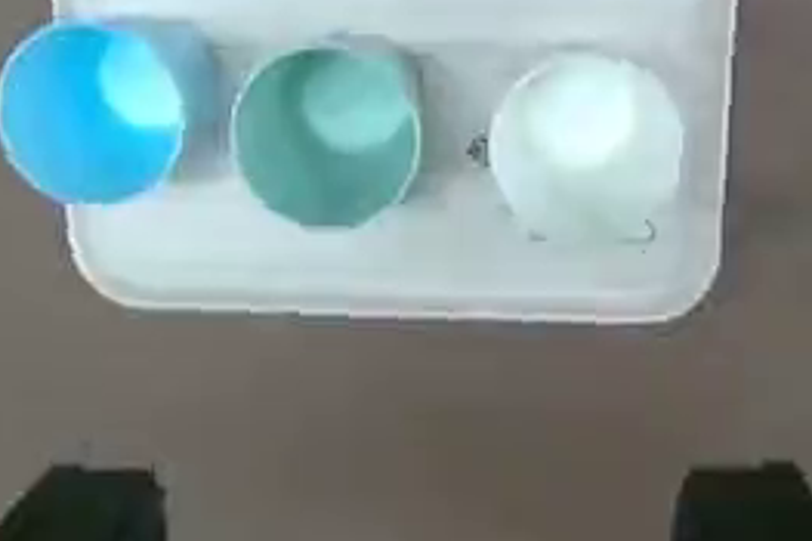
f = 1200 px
For the white cup seen at (588, 143), is its width over 4 centimetres?
Answer:
Yes.
Not the pixel distance, the real one: how far is the blue cup seen at (100, 112) from the green cup seen at (328, 131)? (in centimeters) Tell me briefly.
Answer:
approx 10.1 centimetres
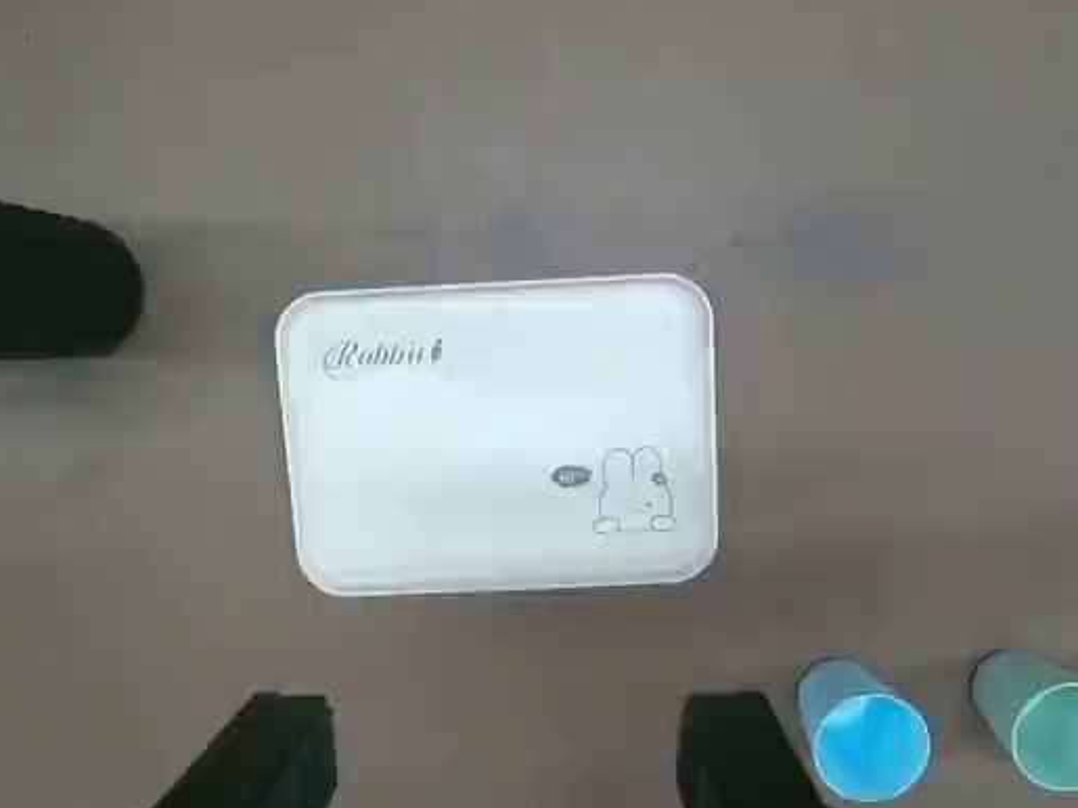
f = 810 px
For the white tray, is its width over 14 centimetres?
Answer:
Yes.
Not the pixel distance, the real one: how far is the green cup seen at (1056, 723) from the blue cup seen at (867, 737)? (in centimeters) Tell me briefly.
Answer:
approx 13.8 centimetres
